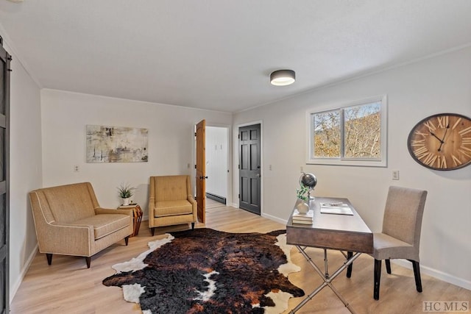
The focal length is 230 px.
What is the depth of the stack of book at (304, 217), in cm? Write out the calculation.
Endpoints: (291, 217), (313, 217)
True size ≈ 18.3 cm
Size in the image = 313 − 291 = 22 px
Depth = focal length × true size / size in the image = 230 × 18.3 / 22 = 191.3 cm
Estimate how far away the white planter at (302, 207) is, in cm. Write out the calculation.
Endpoints: (302, 199), (302, 214)
True size ≈ 12.7 cm
Size in the image = 214 − 199 = 15 px
Depth = focal length × true size / size in the image = 230 × 12.7 / 15 = 194.7 cm
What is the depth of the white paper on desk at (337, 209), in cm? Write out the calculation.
Endpoints: (320, 209), (353, 211)
True size ≈ 35.2 cm
Size in the image = √((353 − 320)² + (211 − 209)²) = 33 px
Depth = focal length × true size / size in the image = 230 × 35.2 / 33 = 245.3 cm
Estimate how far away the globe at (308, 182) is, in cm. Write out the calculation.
Endpoints: (300, 181), (317, 181)
True size ≈ 23.2 cm
Size in the image = 317 − 300 = 17 px
Depth = focal length × true size / size in the image = 230 × 23.2 / 17 = 313.9 cm
